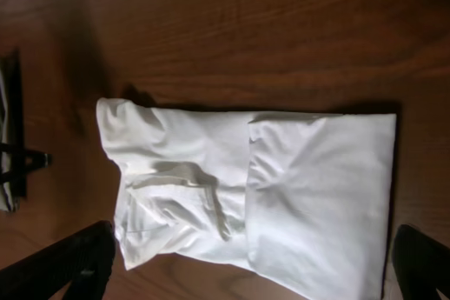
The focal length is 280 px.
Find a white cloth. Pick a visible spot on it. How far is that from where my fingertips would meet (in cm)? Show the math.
Where the fingertips would meet: at (253, 246), depth: about 9.5 cm
White cloth: at (254, 187), depth: about 30.2 cm
Forward = object depth - fingertip depth = 30.2 - 9.5 = 20.7 cm
Right of the fingertips: about 0.2 cm
Down from the fingertips: about 1.3 cm
Straight-line distance = sqrt(forward^2 + right^2 + down^2) = sqrt(20.7^2 + 0.2^2 + 1.3^2) = 20.7 cm
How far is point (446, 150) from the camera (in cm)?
22.5
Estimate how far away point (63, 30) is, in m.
0.49
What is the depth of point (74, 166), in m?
0.49
